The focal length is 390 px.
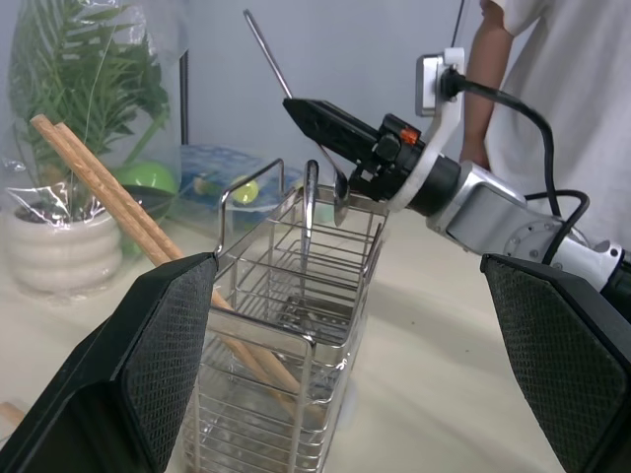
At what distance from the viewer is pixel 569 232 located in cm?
25.0

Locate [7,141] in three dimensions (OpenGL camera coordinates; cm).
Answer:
(-28.6, 9.0, -35.5)

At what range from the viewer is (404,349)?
0.377m

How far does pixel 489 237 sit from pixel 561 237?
43 millimetres

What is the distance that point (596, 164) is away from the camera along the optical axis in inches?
27.10

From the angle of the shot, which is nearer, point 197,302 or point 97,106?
point 197,302

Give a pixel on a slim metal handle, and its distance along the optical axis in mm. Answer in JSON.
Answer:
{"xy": [309, 212], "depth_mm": 324}

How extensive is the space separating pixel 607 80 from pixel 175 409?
83.4 cm

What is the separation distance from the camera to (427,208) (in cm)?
28.0

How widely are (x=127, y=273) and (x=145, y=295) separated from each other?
40.5 centimetres

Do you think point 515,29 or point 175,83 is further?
point 515,29

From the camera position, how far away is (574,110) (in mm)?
701

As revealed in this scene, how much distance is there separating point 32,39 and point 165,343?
1.279ft

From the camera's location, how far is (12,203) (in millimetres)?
369

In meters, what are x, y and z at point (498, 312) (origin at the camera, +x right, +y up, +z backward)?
(0.045, -0.019, -0.096)

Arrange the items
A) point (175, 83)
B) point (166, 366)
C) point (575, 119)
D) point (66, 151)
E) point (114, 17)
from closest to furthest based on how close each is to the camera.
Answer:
point (166, 366)
point (66, 151)
point (114, 17)
point (175, 83)
point (575, 119)

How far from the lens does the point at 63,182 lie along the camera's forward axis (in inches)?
14.74

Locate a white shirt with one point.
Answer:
(553,117)

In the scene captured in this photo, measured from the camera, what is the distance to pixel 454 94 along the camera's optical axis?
0.798 feet
